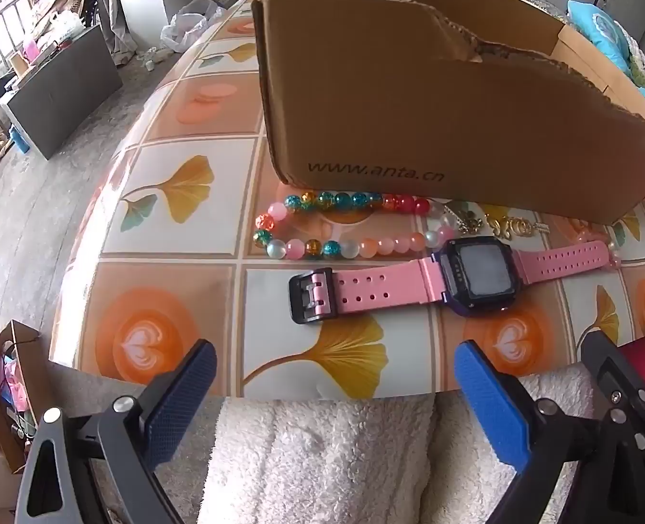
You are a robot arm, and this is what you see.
**How far away from the viewer does the counter at x=178, y=209 sit? Reply in plain English.**
Roughly 16.1 cm.

**Find the real distance, not the image one, between the pink watch at x=446, y=276 and the point at x=121, y=357. Reply in plain English.**
Looks like 17.5 cm.

**Depth estimate for the pink watch at x=446, y=276, please. Reply in plain English.**
The camera is 13.9 cm from the pink watch at x=446, y=276.

**nearer the camera? the point at x=407, y=303 or the cardboard box at x=427, y=99
Reply in plain English.**
Should be the cardboard box at x=427, y=99.

**What is the distance between the camera and the point at x=275, y=111? Reply in plain English.**
That's 12.2 cm.

**closer to camera: the point at x=281, y=193 or the point at x=121, y=357? Reply in plain English.**
The point at x=121, y=357, it seems.

**Roughly how far is the counter at x=178, y=209 from the cardboard box at x=427, y=99 in the actual scene? Reply in plain English.**
That's roughly 14.8 cm.

